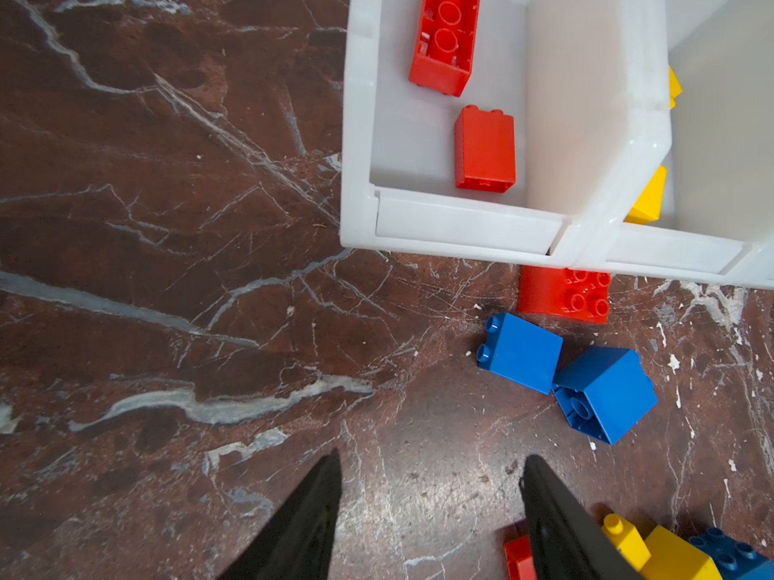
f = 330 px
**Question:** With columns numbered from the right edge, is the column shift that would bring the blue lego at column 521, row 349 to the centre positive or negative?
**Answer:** Positive

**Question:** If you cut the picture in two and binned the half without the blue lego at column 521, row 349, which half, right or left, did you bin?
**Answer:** Left

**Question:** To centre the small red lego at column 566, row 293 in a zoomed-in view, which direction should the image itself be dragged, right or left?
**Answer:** Left

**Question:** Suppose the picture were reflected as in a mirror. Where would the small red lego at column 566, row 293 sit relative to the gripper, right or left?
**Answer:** Left

